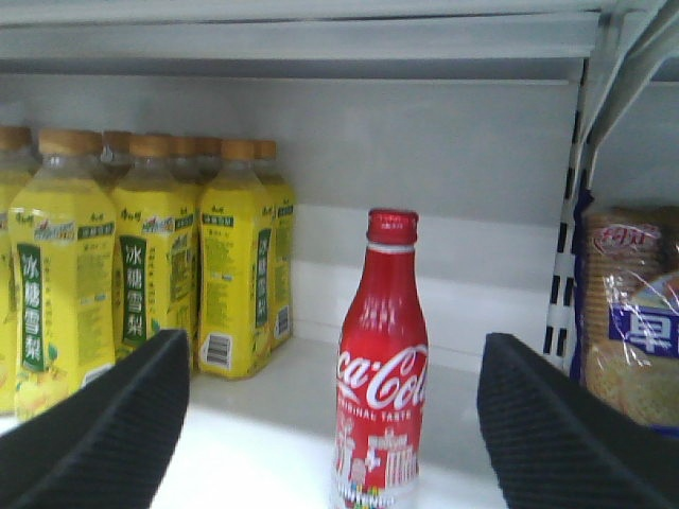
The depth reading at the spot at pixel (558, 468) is 8 cm.
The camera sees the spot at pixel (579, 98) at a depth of 46 cm.
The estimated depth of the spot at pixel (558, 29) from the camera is 32 cm.
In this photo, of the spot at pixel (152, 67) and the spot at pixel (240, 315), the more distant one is the spot at pixel (152, 67).
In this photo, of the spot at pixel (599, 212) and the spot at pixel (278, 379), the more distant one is the spot at pixel (278, 379).
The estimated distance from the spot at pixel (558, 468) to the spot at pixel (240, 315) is 41 cm.
